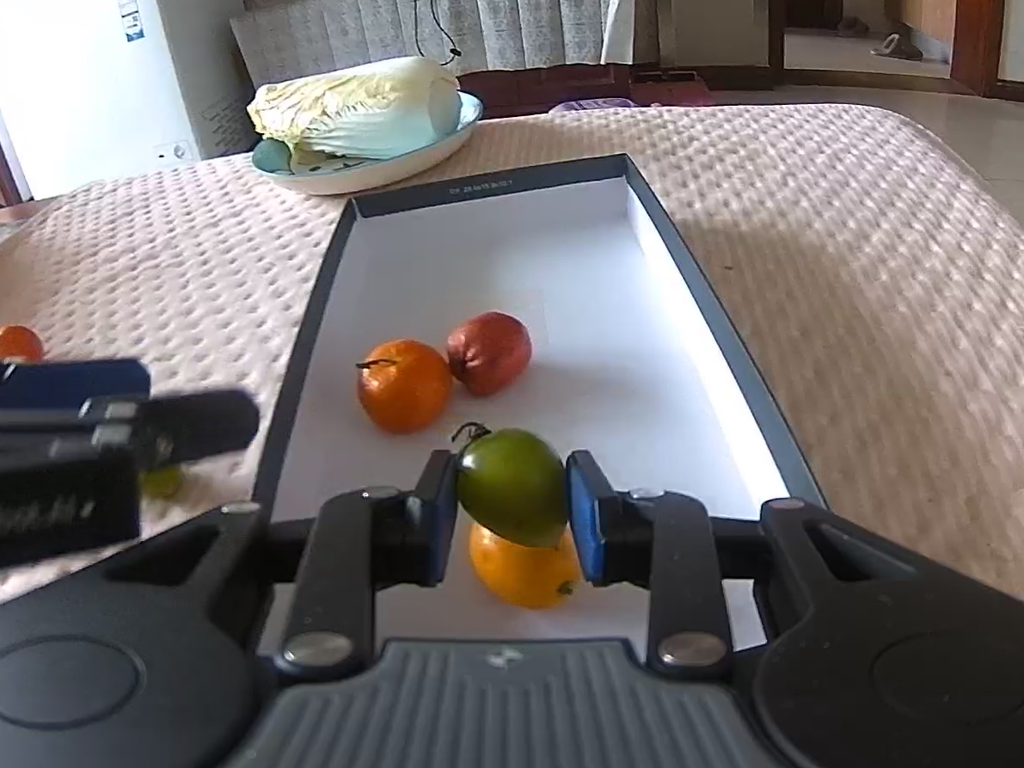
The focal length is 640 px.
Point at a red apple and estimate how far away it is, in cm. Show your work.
Pixel: (492, 350)
Opposite edges: (450, 371), (530, 334)
Span in the image = sqrt((530 - 450)**2 + (371 - 334)**2) = 88 px
Real span ~ 3.7 cm
Distance = focal length * real span / span in the image = 640 * 3.7 / 88 = 26.9 cm
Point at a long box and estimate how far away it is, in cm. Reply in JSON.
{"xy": [679, 263], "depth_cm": 28.7}
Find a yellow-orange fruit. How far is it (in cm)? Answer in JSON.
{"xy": [524, 567], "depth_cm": 17.5}
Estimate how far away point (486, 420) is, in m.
0.265
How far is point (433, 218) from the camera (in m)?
0.384
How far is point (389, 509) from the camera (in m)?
0.096
